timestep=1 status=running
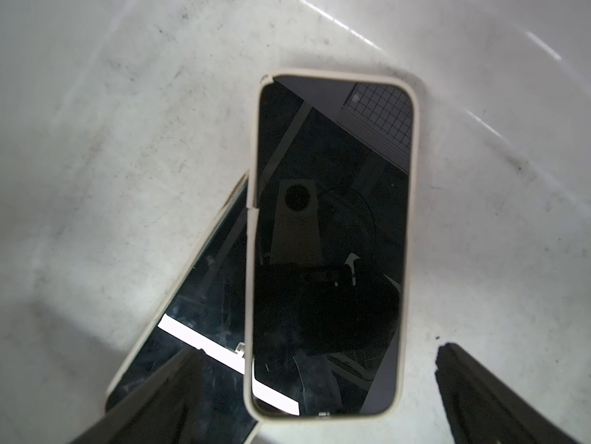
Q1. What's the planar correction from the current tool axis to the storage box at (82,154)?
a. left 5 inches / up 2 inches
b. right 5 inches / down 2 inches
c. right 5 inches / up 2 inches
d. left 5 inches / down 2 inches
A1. a

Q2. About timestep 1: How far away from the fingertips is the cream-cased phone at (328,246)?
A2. 2 inches

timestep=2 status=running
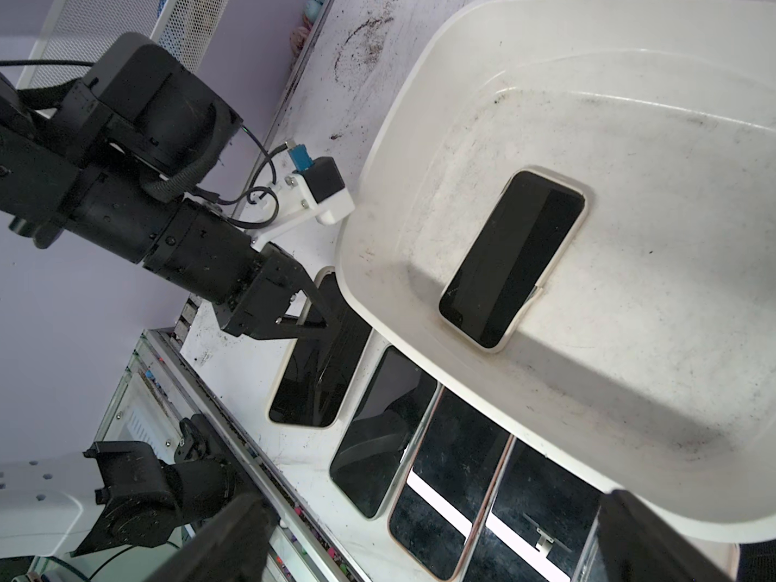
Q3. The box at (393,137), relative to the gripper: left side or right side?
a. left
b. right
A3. a

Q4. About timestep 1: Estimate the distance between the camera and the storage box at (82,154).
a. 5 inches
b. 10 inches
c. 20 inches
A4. a

